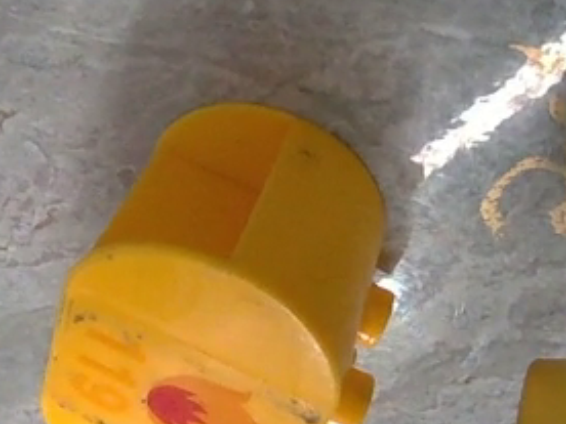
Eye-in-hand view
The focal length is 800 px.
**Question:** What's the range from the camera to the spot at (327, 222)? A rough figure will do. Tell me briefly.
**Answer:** 4 in or so.

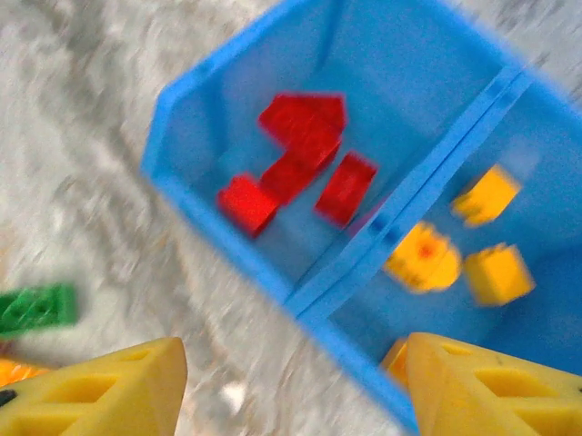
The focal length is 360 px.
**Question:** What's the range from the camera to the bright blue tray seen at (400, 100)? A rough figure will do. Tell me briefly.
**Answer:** 13 in or so.

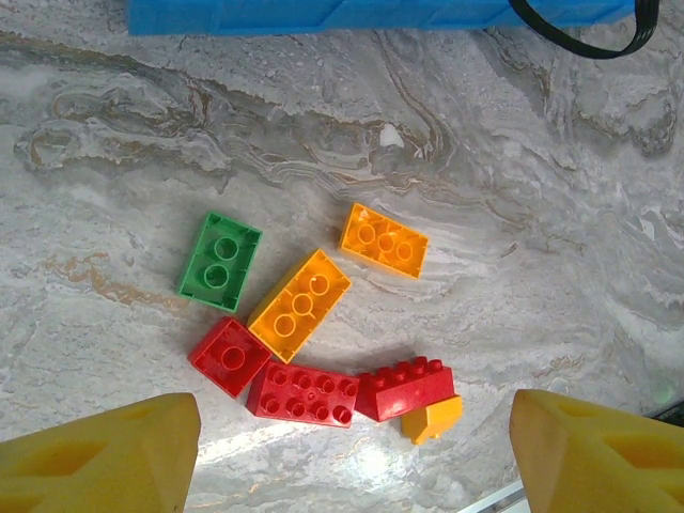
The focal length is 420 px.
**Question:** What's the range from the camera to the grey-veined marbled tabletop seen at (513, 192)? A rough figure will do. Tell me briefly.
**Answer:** 15 in or so.

